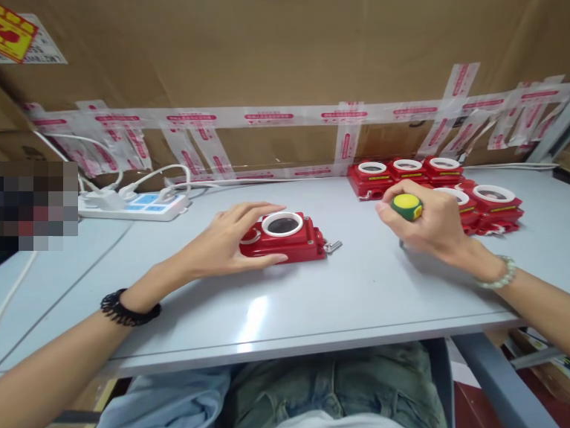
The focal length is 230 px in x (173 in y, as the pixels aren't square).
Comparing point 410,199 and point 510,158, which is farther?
point 510,158

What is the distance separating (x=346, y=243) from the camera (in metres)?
0.353

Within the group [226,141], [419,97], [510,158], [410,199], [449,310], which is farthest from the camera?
[510,158]

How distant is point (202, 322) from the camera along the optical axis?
289 mm

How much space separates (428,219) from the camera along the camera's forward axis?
8.35 inches

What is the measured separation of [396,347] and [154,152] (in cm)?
67.5

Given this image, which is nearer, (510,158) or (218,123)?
(218,123)

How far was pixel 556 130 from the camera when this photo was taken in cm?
41.6

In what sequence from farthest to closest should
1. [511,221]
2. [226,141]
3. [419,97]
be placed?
[226,141] → [419,97] → [511,221]

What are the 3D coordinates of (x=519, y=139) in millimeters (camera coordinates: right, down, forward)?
(518, -214, 436)

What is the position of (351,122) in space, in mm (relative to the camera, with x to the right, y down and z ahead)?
(122, -220, 395)

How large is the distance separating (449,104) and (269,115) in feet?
1.075

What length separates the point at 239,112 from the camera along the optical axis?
39.5 cm

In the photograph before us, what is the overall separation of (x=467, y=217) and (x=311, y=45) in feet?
1.330

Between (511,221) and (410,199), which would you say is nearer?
(410,199)

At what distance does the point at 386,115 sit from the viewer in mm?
384

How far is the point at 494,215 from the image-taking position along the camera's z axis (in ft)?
1.041

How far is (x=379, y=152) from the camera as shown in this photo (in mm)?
470

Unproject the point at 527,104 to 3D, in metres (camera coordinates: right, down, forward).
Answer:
(0.479, -0.285, 0.378)

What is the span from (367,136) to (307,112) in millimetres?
135

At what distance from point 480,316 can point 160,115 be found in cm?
58.8

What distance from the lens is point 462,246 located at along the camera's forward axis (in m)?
0.224

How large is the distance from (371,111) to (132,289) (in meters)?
0.469
